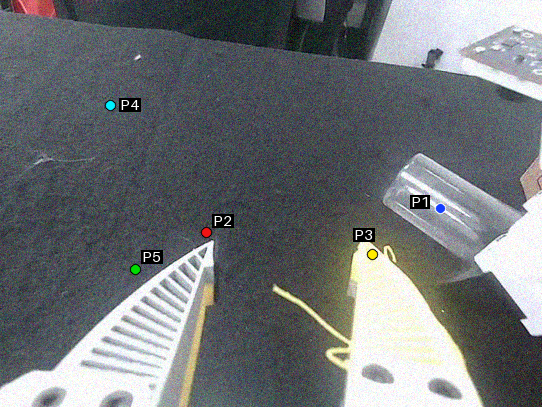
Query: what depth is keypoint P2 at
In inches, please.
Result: 9.5 in
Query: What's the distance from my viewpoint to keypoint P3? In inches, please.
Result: 4.9 in
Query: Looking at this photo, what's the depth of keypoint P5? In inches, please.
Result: 8.6 in
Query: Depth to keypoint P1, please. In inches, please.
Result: 9.8 in
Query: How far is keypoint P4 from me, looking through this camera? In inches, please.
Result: 12.3 in
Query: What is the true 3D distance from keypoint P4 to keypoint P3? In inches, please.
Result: 10.3 in
